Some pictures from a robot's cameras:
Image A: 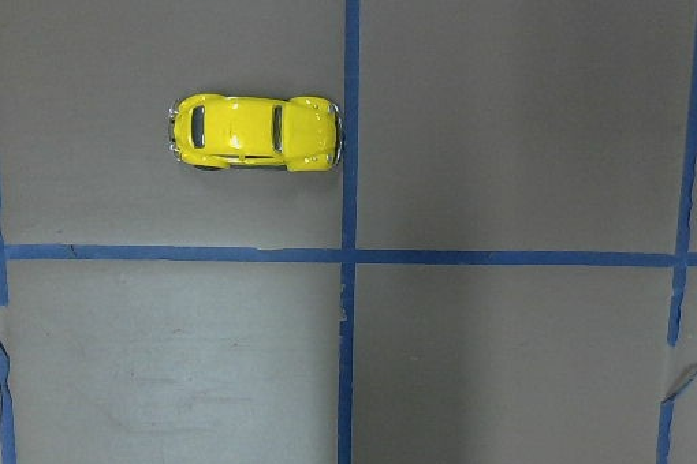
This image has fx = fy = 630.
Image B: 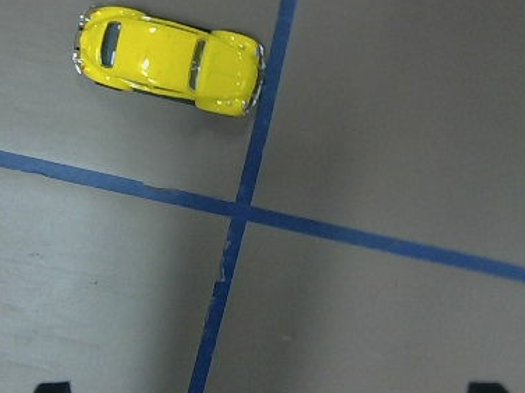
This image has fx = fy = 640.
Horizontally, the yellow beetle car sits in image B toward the left.
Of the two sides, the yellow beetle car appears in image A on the left.
